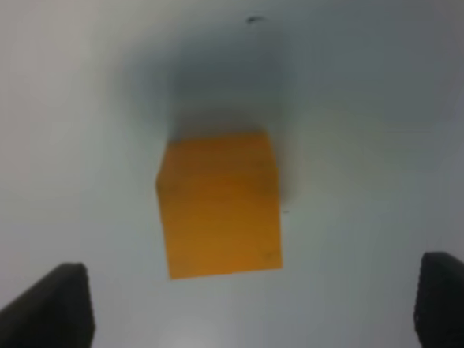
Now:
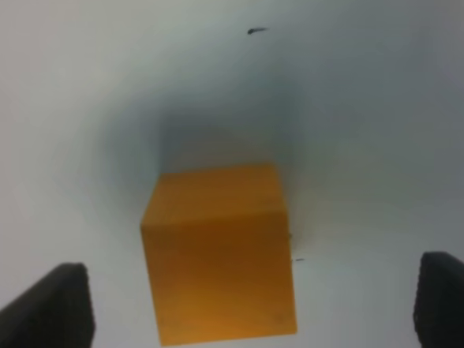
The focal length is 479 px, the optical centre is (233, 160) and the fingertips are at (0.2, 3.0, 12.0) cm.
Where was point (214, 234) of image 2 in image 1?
[215, 192]
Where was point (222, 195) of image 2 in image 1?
[222, 160]
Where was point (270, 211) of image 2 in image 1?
[263, 172]
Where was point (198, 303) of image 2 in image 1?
[201, 247]
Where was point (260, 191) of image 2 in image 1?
[254, 156]
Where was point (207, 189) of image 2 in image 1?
[208, 155]
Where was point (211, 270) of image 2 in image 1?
[212, 220]
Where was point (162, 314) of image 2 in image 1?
[172, 254]
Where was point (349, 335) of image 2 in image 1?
[327, 270]
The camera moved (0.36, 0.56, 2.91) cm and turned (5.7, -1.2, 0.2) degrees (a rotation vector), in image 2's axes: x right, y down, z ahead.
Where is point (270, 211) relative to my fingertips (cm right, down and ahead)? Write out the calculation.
In image 1: (263, 172)
Lens distortion: small
Corrected for the turn = (263, 172) rotated by (-5.7, 1.2, -0.2) degrees = (273, 220)
Shift in y = 220 - 211 = 9 px, too small to triangulate
Depth ~ 11.7 cm
Right of the camera = (x - centre x) * depth / focal length = (270 - 233) * 11.7 / 479 = 0.9 cm
Down from the camera = (y - centre y) * depth / focal length = (211 - 160) * 11.7 / 479 = 1.2 cm
Offset = (right, down, depth) - fingertips = (0.9, 1.2, 11.7) - (0.2, 3.0, 12.0) = (0.7, -1.8, -0.3) cm
Between the fingers? maybe
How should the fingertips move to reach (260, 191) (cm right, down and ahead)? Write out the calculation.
In image 1: (254, 156)
Lens distortion: small, but the point shifts too little to triangulate reliably
Depth ~ 12.9 cm
Right of the camera = (x - centre x) * depth / focal length = (260 - 233) * 12.9 / 479 = 0.7 cm
Down from the camera = (y - centre y) * depth / focal length = (191 - 160) * 12.9 / 479 = 0.8 cm
Offset = (right, down, depth) - fingertips = (0.7, 0.8, 12.9) - (0.2, 3.0, 12.0) = (0.5, -2.2, 0.9) cm
Between the fingers? no
